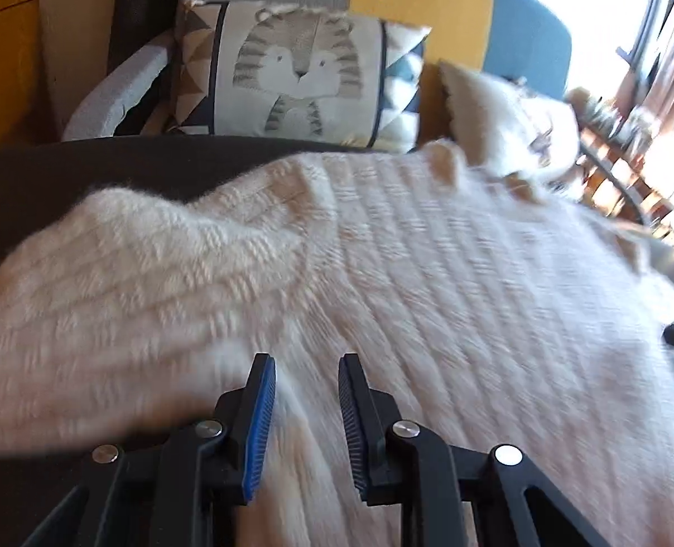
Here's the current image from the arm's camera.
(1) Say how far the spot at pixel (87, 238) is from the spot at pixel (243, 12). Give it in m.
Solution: 0.629 m or so.
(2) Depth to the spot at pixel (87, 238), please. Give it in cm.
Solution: 14.2 cm, roughly.
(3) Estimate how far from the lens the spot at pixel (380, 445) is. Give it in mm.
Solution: Approximately 74 mm.
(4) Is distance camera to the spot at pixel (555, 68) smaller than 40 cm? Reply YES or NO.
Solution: NO
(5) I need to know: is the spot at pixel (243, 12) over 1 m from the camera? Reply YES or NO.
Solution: NO
